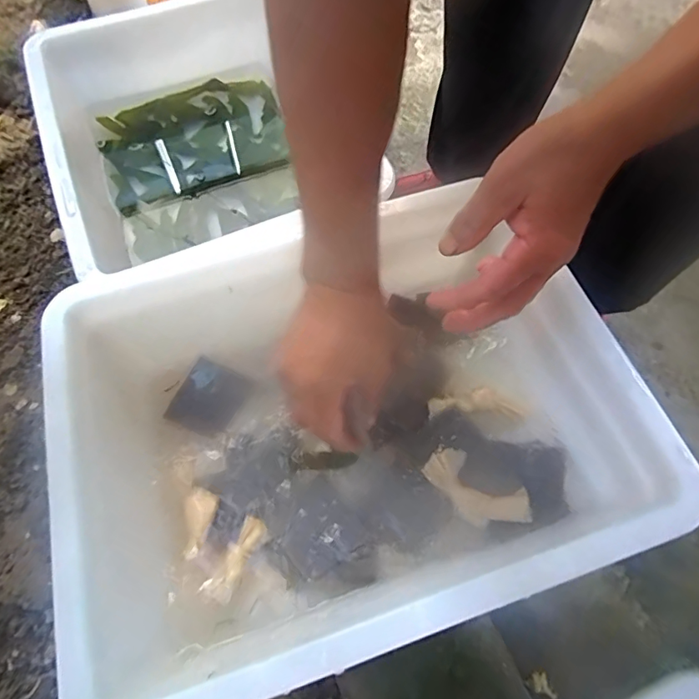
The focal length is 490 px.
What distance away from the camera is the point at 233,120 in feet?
1.944

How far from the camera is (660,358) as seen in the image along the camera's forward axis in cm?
61.5

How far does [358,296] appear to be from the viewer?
308mm

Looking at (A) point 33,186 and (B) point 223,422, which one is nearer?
(B) point 223,422

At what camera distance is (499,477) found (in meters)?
0.368

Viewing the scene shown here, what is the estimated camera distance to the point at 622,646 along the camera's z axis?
1.578ft

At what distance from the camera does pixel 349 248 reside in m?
0.295

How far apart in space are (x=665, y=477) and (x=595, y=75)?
3.209ft

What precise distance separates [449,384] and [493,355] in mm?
46

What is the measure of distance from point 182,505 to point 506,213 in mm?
307

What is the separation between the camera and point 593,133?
250 millimetres

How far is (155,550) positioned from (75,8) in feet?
3.854

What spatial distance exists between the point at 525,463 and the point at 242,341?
258mm

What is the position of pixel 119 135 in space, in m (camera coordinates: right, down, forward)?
(-0.267, -0.249, 0.567)

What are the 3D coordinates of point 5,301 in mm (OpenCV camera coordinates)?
(-466, -65, 661)

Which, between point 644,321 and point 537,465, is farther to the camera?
point 644,321

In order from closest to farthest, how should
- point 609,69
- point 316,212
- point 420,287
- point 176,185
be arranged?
point 316,212, point 420,287, point 176,185, point 609,69

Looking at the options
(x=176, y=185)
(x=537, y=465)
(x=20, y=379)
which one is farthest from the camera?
(x=20, y=379)

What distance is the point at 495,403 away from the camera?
39.8cm

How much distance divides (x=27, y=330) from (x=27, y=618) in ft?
1.150

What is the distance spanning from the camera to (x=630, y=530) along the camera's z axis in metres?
0.274

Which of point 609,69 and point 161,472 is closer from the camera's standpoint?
point 161,472

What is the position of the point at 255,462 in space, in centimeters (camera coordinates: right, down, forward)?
(-7.3, 8.8, 38.0)
